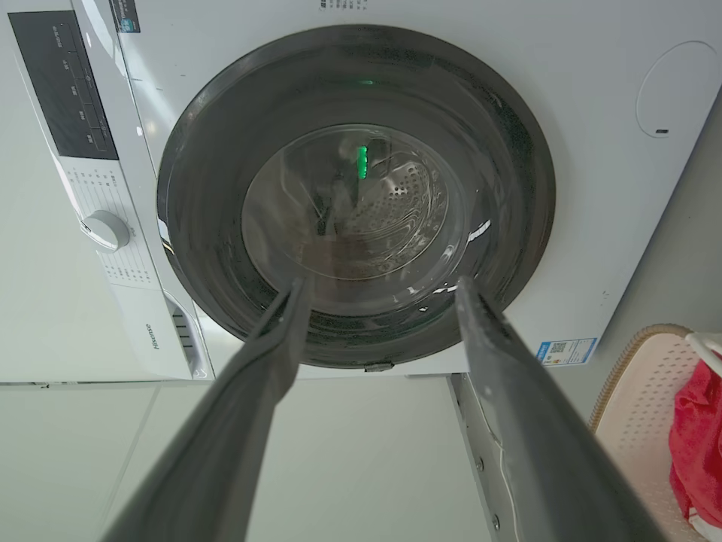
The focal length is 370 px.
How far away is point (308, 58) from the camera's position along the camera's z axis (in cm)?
34.7

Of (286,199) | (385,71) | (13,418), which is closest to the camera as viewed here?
(385,71)

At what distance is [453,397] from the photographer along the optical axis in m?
1.593

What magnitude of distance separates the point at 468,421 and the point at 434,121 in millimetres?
1378

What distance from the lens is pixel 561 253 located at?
0.566 meters

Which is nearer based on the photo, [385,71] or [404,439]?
[385,71]

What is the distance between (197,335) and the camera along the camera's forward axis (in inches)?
23.55

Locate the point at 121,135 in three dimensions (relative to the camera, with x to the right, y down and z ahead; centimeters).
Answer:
(-29.0, -16.5, 45.0)

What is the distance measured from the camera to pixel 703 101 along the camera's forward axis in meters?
0.462

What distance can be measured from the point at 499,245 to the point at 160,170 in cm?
42.6

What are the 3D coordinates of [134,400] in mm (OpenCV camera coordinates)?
(-805, 458, 1331)

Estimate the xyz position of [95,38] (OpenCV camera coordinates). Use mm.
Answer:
(-288, -251, 393)

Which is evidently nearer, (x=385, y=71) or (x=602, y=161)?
(x=385, y=71)

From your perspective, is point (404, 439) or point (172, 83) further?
point (404, 439)

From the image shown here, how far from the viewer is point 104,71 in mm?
412

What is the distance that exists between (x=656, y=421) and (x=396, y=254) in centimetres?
45.3

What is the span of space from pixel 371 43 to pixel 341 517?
1342mm

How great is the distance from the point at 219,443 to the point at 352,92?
0.374 m

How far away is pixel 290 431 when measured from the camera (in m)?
1.422

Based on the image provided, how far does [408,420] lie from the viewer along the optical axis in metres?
1.494

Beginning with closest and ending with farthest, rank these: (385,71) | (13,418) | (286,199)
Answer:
(385,71)
(286,199)
(13,418)

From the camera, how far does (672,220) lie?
55.6 centimetres

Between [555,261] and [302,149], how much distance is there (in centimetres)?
42.3
